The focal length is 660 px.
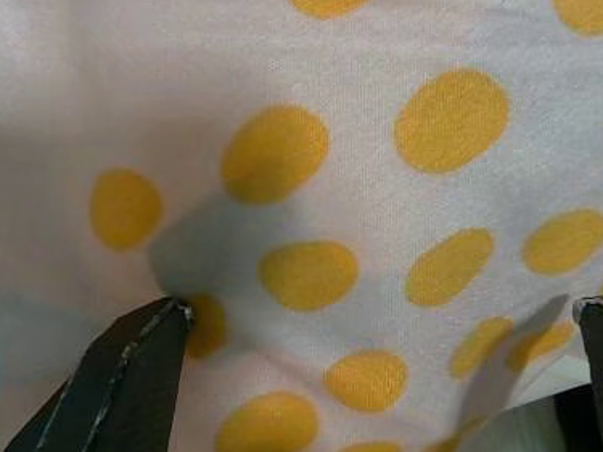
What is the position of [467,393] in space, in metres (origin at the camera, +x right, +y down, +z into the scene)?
(0.032, 0.032, 0.124)

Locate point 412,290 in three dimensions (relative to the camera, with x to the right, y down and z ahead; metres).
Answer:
(0.018, 0.010, 0.104)

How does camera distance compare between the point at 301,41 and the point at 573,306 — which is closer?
the point at 301,41

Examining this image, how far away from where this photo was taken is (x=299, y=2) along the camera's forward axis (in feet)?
0.27

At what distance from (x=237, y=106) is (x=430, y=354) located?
0.182 feet

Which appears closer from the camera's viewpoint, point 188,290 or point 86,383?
point 86,383

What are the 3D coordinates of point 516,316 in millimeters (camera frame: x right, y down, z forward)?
(39, 16, 116)

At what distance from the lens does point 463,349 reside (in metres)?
0.12

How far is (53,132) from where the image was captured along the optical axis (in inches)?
3.55

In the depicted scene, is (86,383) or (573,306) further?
(573,306)

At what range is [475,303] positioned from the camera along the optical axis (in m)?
0.11

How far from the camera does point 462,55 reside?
3.45 inches

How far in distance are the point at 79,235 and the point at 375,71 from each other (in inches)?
1.95

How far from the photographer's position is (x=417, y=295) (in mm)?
105

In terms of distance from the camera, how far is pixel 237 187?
0.308 feet

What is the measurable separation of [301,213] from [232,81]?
0.070 feet

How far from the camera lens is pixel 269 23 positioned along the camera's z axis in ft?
0.27

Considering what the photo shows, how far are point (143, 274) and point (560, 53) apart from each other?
0.228 feet

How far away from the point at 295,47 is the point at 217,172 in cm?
2.0

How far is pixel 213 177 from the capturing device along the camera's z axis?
9.3cm

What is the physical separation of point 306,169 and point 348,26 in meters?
0.02
